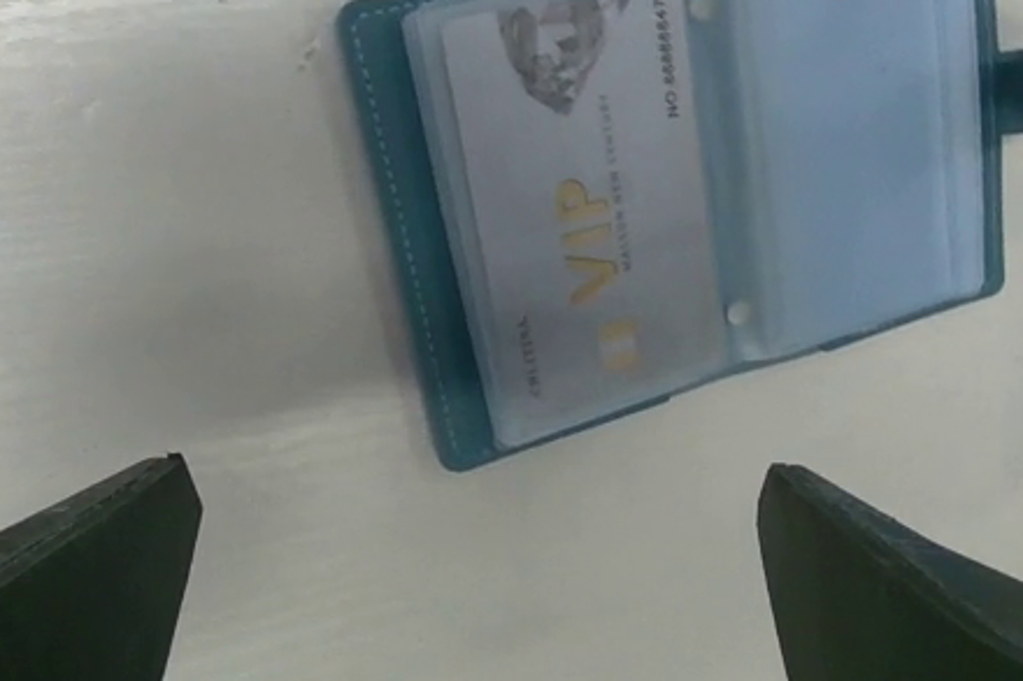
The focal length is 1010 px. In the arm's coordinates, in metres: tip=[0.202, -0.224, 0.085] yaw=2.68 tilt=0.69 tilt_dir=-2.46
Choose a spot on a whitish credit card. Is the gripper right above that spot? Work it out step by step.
Whitish credit card: at (568, 66)
Going straight down, the gripper lands at: (377, 350)
Error right in the picture ≈ 0.040 m
Error up in the picture ≈ 0.061 m
Picture right, in the arm's axes = (cos(yaw), sin(yaw)) = (cos(2.68), sin(2.68)) = (-0.895, 0.445)
Picture up, in the arm's axes = (-sin(yaw), cos(yaw)) = (-0.445, -0.895)
Move = error right × picture right + error up × picture up = 0.040 × (-0.895, 0.445) + 0.061 × (-0.445, -0.895) = (-0.063, -0.037) m
New position = tip + move = (0.202, -0.224) + (-0.063, -0.037) = (0.139, -0.261) m
Length of the move = √((-0.063)² + (-0.037)²) = 0.073 m
Lined up (within 0.02 m)? 0.073 ≥ 0.02, so no
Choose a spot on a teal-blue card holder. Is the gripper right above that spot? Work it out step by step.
Teal-blue card holder: at (863, 94)
Going straight down, the gripper lands at: (377, 350)
Error right in the picture ≈ 0.114 m
Error up in the picture ≈ 0.056 m
Picture right, in the arm's axes = (cos(yaw), sin(yaw)) = (cos(2.68), sin(2.68)) = (-0.895, 0.445)
Picture up, in the arm's axes = (-sin(yaw), cos(yaw)) = (-0.445, -0.895)
Move = error right × picture right + error up × picture up = 0.114 × (-0.895, 0.445) + 0.056 × (-0.445, -0.895) = (-0.127, 0.001) m
New position = tip + move = (0.202, -0.224) + (-0.127, 0.001) = (0.075, -0.223) m
Length of the move = √((-0.127)² + 0.001²) = 0.127 m
Lined up (within 0.02 m)? 0.127 ≥ 0.02, so no
